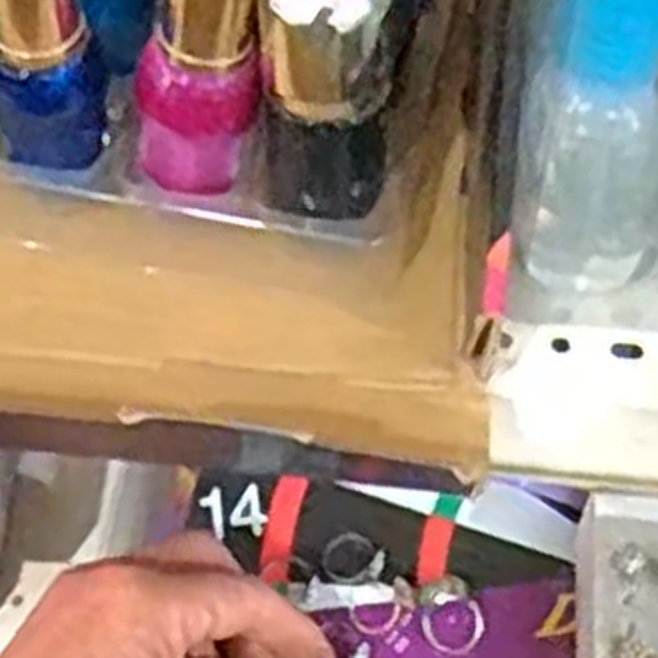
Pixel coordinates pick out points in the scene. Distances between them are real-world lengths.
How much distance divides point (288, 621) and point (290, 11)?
0.732 feet

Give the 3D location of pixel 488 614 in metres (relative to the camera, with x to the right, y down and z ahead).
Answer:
(0.055, 0.099, 0.473)

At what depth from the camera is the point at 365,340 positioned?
0.314m

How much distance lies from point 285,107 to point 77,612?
0.175 meters

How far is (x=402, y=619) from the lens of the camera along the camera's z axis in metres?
0.466

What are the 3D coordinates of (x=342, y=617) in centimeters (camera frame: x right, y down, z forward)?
(0.4, 10.0, 46.9)

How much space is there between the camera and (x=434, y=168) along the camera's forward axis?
13.35 inches

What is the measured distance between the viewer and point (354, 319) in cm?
31.6

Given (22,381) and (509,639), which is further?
(509,639)

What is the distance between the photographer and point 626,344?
0.316 metres

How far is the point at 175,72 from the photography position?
295 millimetres

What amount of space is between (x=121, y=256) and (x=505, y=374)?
0.097 metres

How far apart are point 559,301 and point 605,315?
1.1cm

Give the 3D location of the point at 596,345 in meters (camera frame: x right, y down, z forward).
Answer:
(0.061, 0.004, 0.314)

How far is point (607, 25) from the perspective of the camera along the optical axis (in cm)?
26.5

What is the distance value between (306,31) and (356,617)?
0.823 feet

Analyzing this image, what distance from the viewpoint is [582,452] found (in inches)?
12.70

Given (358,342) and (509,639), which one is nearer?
(358,342)

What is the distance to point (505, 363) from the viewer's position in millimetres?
312

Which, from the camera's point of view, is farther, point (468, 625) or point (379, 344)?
point (468, 625)

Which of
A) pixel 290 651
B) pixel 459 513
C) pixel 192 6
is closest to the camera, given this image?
pixel 192 6

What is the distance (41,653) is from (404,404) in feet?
0.484

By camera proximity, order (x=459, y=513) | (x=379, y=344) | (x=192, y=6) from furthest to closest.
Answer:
(x=459, y=513) → (x=379, y=344) → (x=192, y=6)
